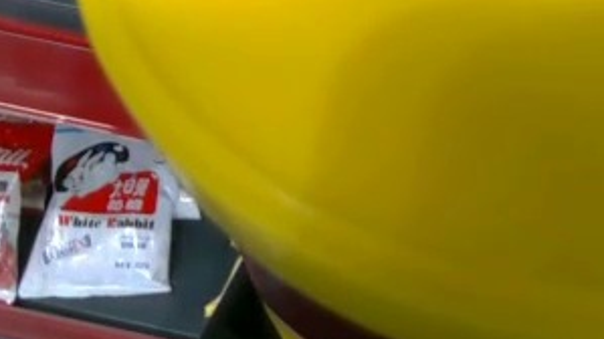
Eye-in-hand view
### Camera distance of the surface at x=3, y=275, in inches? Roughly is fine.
27 inches.

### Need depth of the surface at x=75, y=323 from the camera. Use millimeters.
It's roughly 662 millimeters from the lens.

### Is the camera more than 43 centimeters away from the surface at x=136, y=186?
Yes.

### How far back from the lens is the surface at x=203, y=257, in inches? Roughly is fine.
It's 27 inches away.

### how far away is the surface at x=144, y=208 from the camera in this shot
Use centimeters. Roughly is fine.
Its depth is about 67 centimeters.

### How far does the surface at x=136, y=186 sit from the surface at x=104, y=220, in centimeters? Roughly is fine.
Roughly 4 centimeters.

